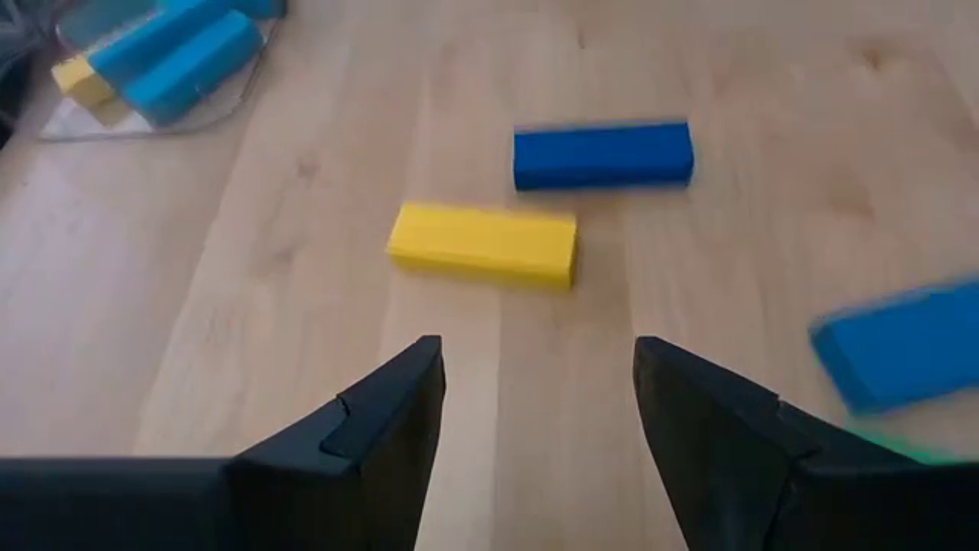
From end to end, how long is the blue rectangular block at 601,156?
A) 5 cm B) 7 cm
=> B
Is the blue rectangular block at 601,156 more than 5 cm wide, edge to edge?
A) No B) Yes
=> A
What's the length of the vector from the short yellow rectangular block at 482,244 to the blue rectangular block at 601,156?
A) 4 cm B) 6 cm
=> B
